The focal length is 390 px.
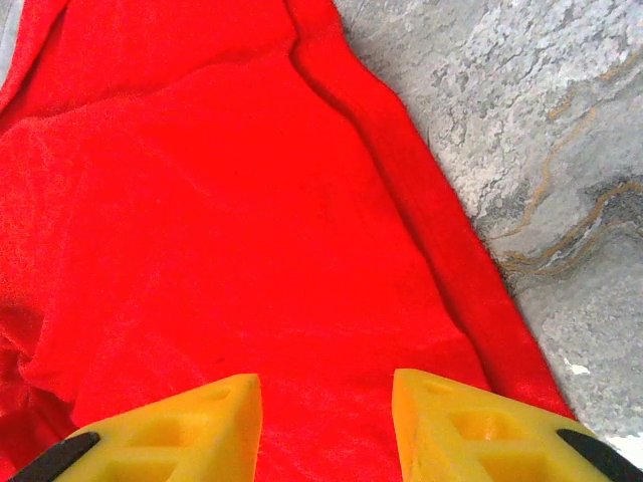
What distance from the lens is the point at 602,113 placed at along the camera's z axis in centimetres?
10.1

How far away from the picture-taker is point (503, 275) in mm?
121

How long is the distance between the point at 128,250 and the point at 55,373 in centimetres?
17.1

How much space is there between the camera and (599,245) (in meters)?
0.106

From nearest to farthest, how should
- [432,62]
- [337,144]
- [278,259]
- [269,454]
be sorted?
[432,62] < [337,144] < [278,259] < [269,454]

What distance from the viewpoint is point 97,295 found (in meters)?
0.277

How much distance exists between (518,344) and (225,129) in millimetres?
147

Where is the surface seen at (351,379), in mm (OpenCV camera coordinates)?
(11, 56, 159)

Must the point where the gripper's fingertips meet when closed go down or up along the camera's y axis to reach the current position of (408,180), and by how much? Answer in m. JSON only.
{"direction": "up", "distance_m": 0.056}

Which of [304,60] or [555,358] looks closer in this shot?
[555,358]

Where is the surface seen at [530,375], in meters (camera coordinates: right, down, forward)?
(0.064, 0.041, 0.119)

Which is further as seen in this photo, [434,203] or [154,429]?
[434,203]

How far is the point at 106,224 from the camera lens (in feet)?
0.840

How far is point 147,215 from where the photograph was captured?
0.747ft

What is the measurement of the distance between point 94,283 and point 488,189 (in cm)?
26.9

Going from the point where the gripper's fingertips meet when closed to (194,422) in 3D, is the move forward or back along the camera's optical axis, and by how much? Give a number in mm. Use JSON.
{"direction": "back", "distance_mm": 22}

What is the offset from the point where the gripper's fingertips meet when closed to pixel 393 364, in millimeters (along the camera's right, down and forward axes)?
(25, 11, 53)

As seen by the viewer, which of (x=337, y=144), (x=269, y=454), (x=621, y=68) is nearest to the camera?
(x=621, y=68)

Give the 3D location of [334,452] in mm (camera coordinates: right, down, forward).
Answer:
(5, 92, 170)

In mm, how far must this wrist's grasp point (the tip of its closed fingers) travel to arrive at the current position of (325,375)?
76

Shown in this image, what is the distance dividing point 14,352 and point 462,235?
43.2 cm

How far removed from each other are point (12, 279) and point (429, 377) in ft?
1.408

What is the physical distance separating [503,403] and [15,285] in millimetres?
440

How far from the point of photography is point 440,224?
0.129m

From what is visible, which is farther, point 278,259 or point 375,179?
point 278,259

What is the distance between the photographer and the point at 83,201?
0.269m

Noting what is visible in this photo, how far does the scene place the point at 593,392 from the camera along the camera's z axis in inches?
4.40
